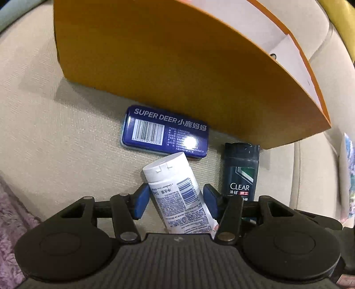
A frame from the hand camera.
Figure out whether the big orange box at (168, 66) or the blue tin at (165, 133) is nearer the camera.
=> big orange box
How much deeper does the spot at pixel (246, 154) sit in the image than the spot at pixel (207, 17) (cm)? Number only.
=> 11.9
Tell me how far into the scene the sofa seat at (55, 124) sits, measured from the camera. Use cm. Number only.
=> 11.8
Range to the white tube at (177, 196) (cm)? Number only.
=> 13.0
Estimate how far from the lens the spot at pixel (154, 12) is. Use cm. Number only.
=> 6.2
